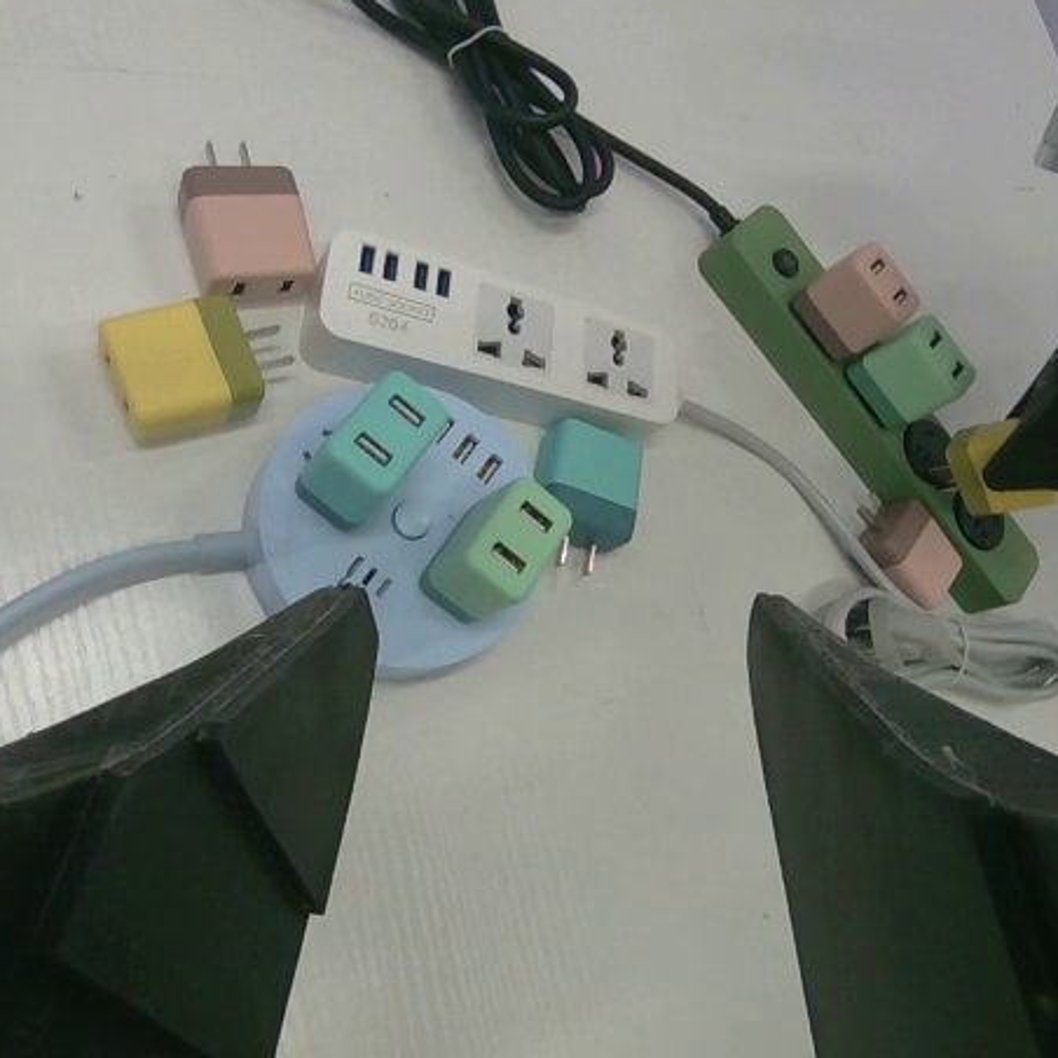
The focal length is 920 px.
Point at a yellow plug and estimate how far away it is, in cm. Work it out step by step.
Location: (183, 366)
Edges: (115, 386), (251, 352)
Size in pixels = sqrt((251 - 115)^2 + (386 - 352)^2) = 140 px
Physical size ≈ 4.5 cm
Depth = focal length * physical size / size in pixels = 920 * 4.5 / 140 = 29.6 cm
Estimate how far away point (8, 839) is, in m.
0.058
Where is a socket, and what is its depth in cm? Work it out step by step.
Location: (537, 356)
Edges: (317, 295), (680, 387)
Size in pixels = sqrt((680 - 317)^2 + (387 - 295)^2) = 374 px
Physical size ≈ 15.8 cm
Depth = focal length * physical size / size in pixels = 920 * 15.8 / 374 = 38.9 cm
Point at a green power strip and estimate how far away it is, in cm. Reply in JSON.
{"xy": [759, 263], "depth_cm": 45.6}
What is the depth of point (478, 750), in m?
0.348
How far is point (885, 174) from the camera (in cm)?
57.5
